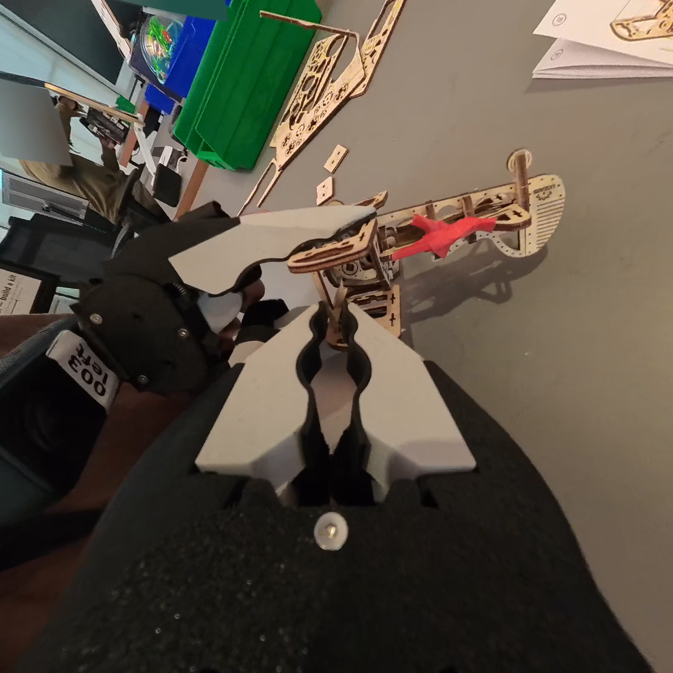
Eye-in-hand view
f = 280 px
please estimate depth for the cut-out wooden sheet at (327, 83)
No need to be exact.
about 0.40m
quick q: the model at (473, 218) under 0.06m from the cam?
no
